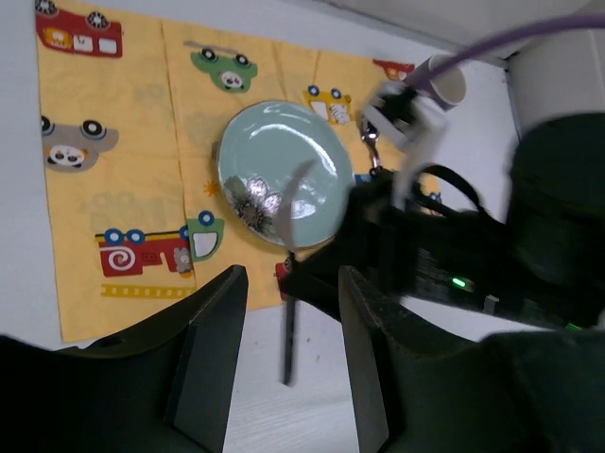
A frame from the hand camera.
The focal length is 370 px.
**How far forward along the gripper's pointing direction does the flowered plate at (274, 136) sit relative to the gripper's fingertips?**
323 millimeters

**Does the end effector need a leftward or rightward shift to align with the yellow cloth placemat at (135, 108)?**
left

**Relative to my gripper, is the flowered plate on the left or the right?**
left

